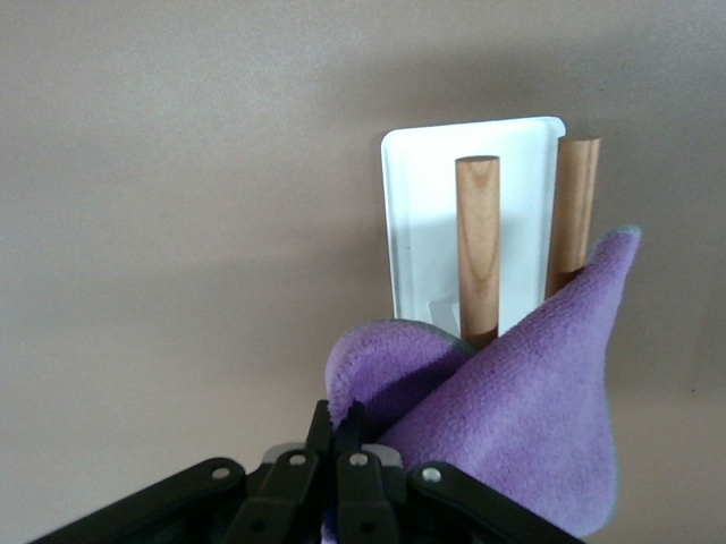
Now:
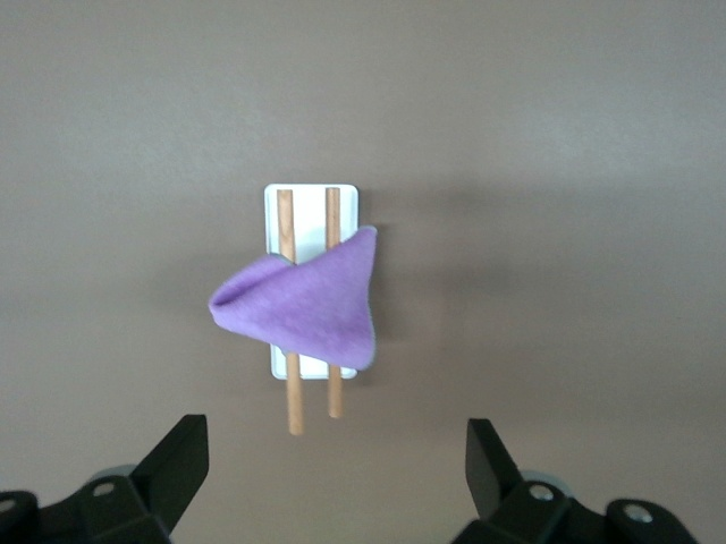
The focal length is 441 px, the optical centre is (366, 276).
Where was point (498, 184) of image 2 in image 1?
out of view
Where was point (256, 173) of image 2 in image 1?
[362, 108]
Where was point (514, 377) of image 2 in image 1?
out of view
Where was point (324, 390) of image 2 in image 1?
hidden
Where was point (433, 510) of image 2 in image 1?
out of view
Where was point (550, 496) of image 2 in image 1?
on the gripper
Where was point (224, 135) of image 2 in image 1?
[294, 35]
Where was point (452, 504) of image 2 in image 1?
out of view
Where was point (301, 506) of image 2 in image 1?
out of view
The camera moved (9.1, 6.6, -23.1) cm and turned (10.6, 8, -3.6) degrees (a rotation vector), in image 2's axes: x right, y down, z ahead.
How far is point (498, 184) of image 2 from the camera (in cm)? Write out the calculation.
In image 1: out of view, so can't triangulate
Depth by eye ≈ 51.9 cm
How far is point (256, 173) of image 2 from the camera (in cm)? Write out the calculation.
In image 1: (362, 108)
Lens distortion: small
Without the rotation = (362, 108) rotated by (-10.6, -8, 3.6) degrees = (309, 193)
Shift in x = 309 - 256 = 53 px
Pixels from centre = 309 - 366 = -57 px
Depth = (focal length * move right - pixels from centre * move ahead) / shift = (441 * 9.1 - (-57) * (-23.1)) / 53 = (4013.1 - 1316.7) / 53 = 2696.4 / 53 = 50.9 cm
